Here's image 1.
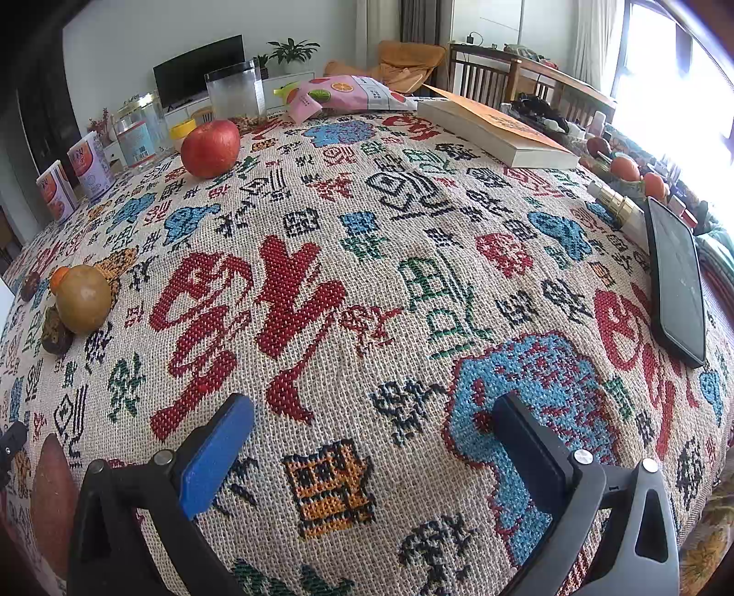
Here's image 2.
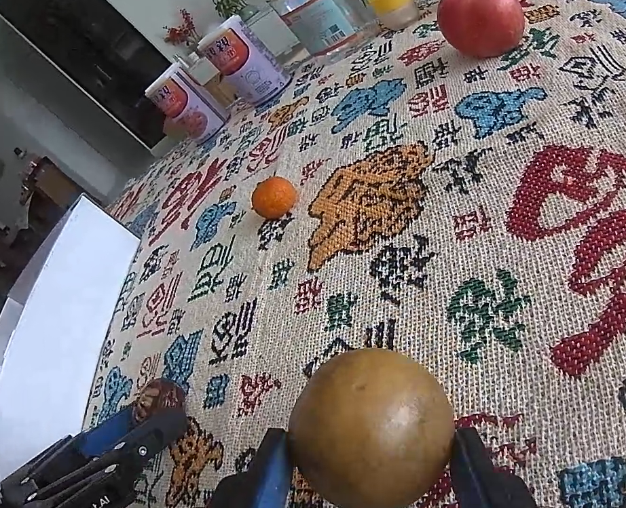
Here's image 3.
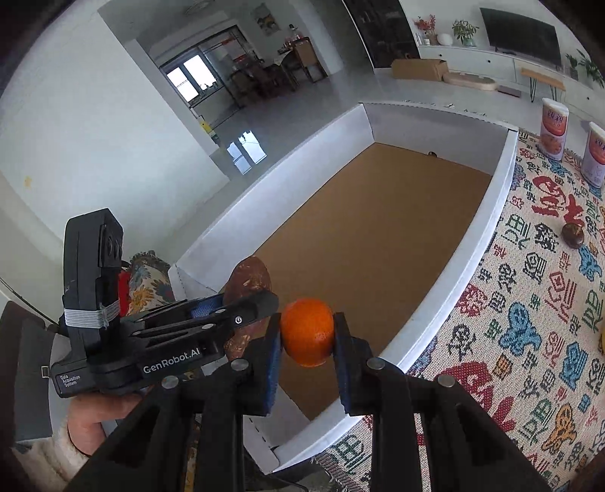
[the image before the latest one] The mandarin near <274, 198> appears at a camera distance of 292 mm.
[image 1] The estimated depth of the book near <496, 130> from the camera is 245 mm.
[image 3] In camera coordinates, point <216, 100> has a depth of 3811 mm.
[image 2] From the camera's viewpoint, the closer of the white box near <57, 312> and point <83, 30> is the white box near <57, 312>.
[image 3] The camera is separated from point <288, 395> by 228 mm.
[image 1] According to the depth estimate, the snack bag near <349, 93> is 310 mm from the camera.
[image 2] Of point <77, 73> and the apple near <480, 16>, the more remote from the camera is point <77, 73>.
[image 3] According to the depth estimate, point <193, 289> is 281 mm from the camera.
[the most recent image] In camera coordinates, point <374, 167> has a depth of 376 mm.
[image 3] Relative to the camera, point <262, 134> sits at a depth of 2412 mm.
